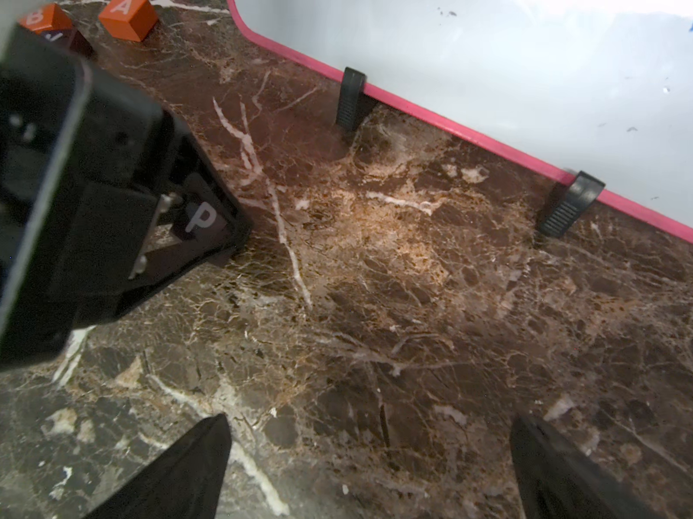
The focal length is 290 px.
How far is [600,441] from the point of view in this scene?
12.4cm

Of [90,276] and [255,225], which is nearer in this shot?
[90,276]

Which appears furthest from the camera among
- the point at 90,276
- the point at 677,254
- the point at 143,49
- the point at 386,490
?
the point at 143,49

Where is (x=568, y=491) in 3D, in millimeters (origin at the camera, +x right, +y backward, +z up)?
(51, -63, -50)

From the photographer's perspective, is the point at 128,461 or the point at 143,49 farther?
the point at 143,49

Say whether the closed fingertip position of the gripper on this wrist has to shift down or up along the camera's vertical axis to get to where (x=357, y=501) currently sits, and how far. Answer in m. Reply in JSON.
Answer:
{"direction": "down", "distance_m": 0.048}

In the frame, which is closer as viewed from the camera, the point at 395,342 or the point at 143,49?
the point at 395,342

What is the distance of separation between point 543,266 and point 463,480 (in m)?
0.111

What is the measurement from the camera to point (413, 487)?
126 millimetres

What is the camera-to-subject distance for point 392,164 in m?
0.191

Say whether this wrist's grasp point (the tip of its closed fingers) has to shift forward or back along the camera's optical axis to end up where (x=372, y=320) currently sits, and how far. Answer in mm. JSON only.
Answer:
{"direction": "forward", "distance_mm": 62}

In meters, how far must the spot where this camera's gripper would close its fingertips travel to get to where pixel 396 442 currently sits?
0.051

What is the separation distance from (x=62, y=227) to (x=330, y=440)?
0.124 meters

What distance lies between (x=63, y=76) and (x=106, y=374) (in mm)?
150

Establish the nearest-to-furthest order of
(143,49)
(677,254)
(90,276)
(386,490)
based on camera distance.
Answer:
(90,276) < (386,490) < (677,254) < (143,49)

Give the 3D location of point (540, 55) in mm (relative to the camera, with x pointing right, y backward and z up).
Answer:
(93, -136, 91)

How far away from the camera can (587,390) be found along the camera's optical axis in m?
0.132

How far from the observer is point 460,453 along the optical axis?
5.08 inches

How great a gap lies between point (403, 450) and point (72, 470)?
158 millimetres

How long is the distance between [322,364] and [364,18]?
18.0cm

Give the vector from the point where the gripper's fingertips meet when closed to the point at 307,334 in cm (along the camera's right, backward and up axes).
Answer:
(-2.7, -6.3, 1.5)

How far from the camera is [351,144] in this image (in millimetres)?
200

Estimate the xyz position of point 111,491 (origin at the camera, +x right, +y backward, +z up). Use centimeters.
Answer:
(-10.8, -13.9, -10.1)

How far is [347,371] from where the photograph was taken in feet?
0.484

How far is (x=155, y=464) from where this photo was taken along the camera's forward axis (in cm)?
7.3

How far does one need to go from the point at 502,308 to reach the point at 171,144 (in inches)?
6.19

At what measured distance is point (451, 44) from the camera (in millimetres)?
152
